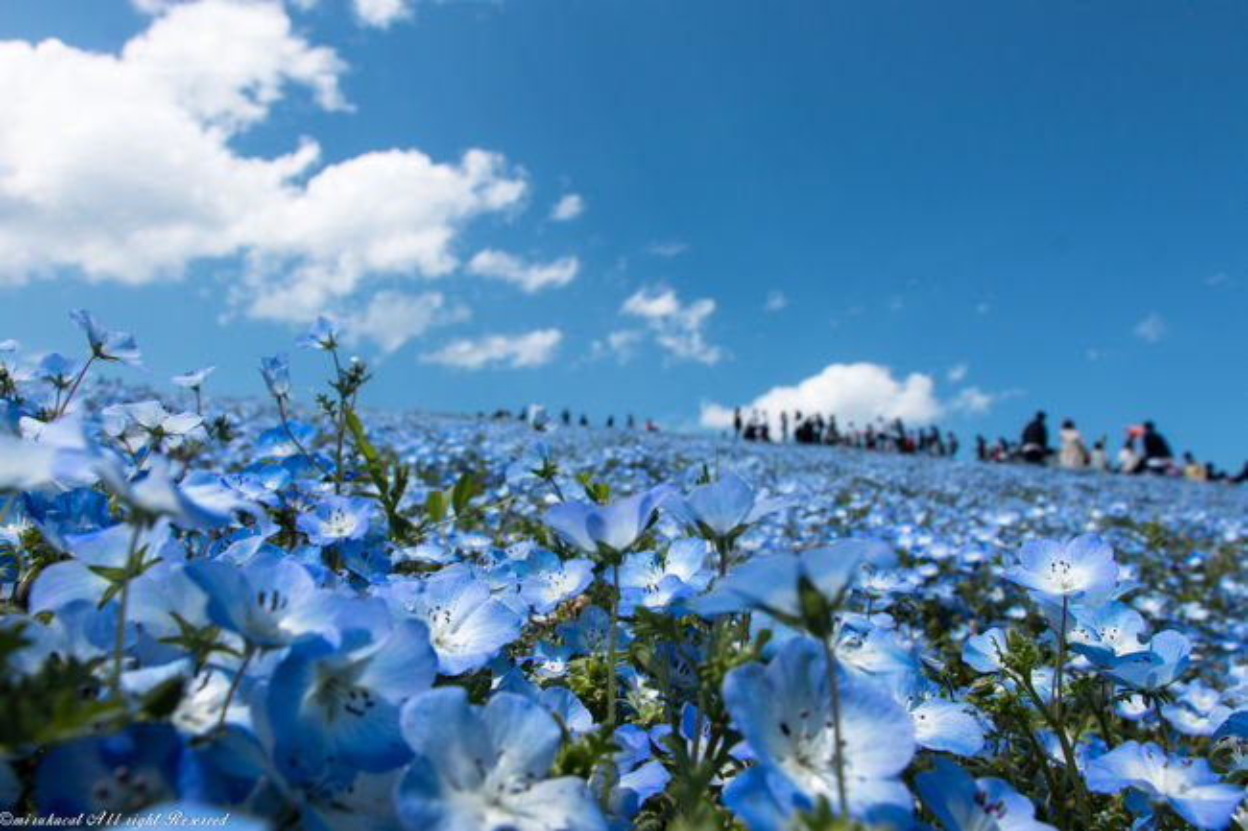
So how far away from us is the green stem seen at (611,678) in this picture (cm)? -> 13.6 cm
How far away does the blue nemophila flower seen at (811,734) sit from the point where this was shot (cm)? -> 12.0 cm
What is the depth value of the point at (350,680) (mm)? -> 114 mm
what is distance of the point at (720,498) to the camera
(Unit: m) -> 0.141 m
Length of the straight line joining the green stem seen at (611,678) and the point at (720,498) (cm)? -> 3.4 cm
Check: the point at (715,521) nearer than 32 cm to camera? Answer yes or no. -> yes
